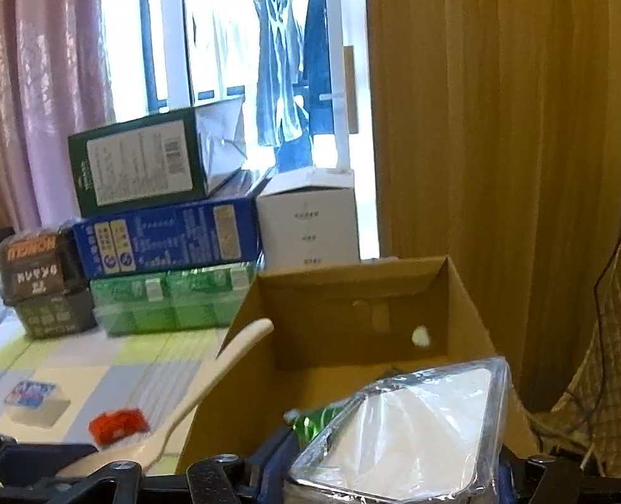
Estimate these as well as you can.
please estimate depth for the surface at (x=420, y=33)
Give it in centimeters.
69.2 centimeters

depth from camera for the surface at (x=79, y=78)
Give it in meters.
1.468 meters

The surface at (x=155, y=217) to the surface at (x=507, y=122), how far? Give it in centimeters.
57.9 centimeters

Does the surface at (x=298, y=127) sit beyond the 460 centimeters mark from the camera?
no

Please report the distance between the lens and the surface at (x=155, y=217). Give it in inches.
24.3 inches

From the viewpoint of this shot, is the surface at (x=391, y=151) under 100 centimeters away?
yes

